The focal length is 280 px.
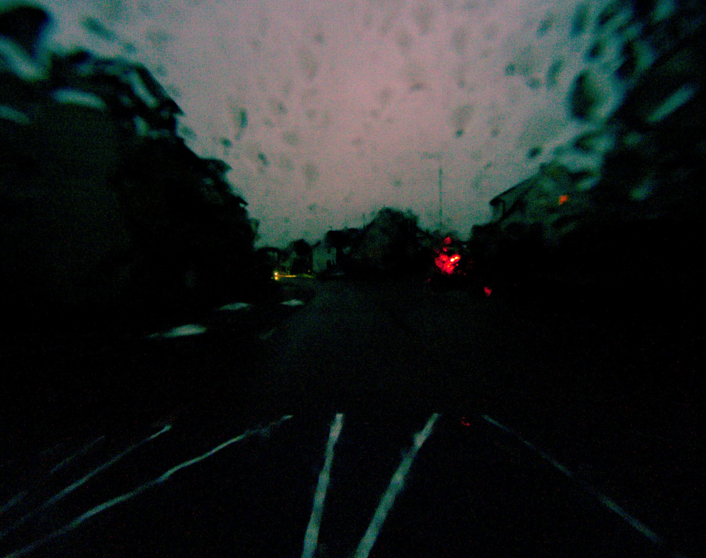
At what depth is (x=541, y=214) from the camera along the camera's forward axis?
24.1 m

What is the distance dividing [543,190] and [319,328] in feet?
79.7

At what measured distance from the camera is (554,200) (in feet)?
77.8

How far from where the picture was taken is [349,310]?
11.2 m

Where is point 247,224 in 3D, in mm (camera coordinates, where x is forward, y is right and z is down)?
(27373, -10447, -5315)

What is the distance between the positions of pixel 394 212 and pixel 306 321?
29739 millimetres

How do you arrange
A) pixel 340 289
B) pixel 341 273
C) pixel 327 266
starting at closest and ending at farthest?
1. pixel 340 289
2. pixel 341 273
3. pixel 327 266

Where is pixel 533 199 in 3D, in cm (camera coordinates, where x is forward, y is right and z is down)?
(2415, 1487, -659)

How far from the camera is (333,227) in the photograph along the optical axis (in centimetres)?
4537

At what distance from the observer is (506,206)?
26.8m

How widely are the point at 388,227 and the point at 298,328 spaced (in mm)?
30556

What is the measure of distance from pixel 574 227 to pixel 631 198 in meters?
6.87

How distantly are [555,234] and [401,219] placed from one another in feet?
54.9

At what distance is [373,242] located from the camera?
37.6 meters

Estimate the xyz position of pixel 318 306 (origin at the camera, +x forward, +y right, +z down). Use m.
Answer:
(12.92, -1.62, 1.27)

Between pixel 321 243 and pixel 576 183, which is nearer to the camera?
pixel 576 183

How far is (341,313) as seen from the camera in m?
10.5

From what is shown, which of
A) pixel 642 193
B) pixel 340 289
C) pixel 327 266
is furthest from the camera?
pixel 327 266

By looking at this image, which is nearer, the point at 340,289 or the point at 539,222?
the point at 340,289

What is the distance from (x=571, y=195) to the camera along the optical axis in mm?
23516

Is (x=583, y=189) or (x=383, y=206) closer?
(x=583, y=189)

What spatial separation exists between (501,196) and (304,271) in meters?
49.7

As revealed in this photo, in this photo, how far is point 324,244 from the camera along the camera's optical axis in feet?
177
